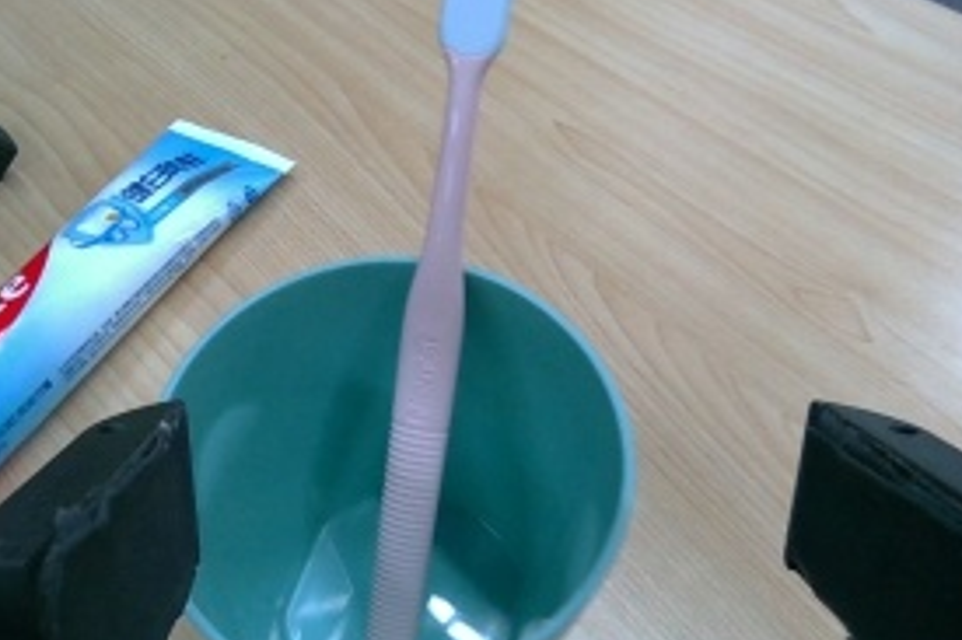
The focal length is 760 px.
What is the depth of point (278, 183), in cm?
31.6
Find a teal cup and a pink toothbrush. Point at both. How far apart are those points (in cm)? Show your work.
Teal cup: at (285, 379), depth ≈ 17.7 cm
Pink toothbrush: at (428, 361), depth ≈ 15.9 cm
Offset in the image plane ≈ 3.3 cm
Depth offset = 17.7 - 15.9 = 1.8 cm
Total distance = sqrt(offset in the image plane^2 + depth offset^2) = sqrt(3.3^2 + 1.8^2) = 3.8 cm
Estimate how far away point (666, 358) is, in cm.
26.6
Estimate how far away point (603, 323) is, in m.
0.275
